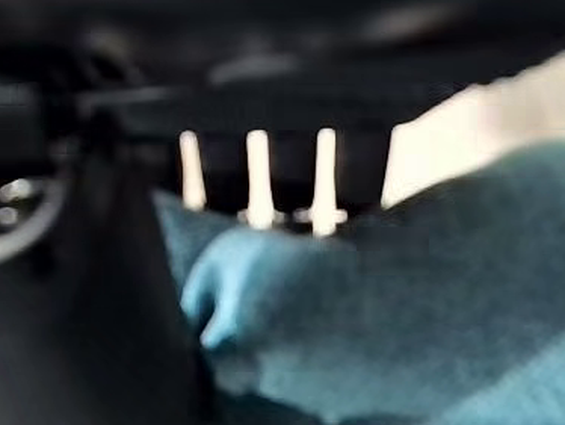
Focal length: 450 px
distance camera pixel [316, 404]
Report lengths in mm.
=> 99 mm.
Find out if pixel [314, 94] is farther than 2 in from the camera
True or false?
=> True.
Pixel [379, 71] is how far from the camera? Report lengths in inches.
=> 2.4 in.
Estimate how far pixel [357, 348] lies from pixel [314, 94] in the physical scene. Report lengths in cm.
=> 5.6 cm.
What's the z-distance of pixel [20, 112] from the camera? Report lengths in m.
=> 0.062 m.
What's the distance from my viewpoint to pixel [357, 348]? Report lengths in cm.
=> 9.6 cm.
